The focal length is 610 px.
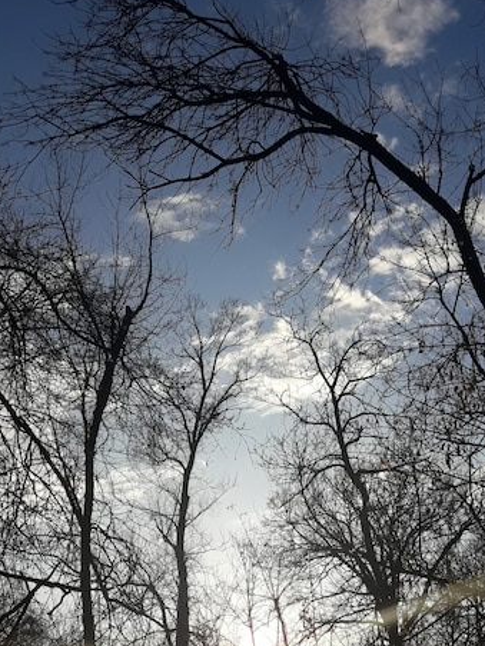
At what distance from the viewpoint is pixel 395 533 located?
39.8 feet

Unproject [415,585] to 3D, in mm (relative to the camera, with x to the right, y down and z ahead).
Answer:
(2749, 4168, 9442)

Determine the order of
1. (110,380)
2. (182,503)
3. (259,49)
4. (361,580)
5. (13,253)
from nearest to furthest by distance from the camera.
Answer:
(13,253) → (259,49) → (110,380) → (361,580) → (182,503)

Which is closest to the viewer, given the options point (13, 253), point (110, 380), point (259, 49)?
point (13, 253)

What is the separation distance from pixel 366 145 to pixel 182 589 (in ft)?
56.5

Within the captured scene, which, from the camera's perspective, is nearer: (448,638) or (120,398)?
(120,398)

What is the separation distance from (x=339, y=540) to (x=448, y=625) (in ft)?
32.4

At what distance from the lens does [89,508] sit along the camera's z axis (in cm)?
707

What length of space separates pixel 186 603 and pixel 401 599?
8.26 meters

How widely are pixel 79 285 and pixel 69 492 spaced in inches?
60.0

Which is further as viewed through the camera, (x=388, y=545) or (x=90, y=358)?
(x=388, y=545)

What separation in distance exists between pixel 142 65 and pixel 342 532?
15139mm

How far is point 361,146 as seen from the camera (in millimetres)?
4503

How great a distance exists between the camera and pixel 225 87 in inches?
170

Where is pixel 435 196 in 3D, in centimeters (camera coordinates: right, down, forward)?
(138, -90, 441)

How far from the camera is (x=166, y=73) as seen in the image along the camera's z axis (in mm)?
4166

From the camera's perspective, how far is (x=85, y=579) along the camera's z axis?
621 centimetres

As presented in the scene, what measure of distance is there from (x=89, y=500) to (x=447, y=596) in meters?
4.00

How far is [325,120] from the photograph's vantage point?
447 cm

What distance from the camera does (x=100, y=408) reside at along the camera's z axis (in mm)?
6102

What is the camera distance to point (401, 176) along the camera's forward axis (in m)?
4.43

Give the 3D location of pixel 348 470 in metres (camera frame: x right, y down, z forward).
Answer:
(2.52, 3.52, 14.33)

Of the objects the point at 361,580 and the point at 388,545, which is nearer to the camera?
the point at 388,545
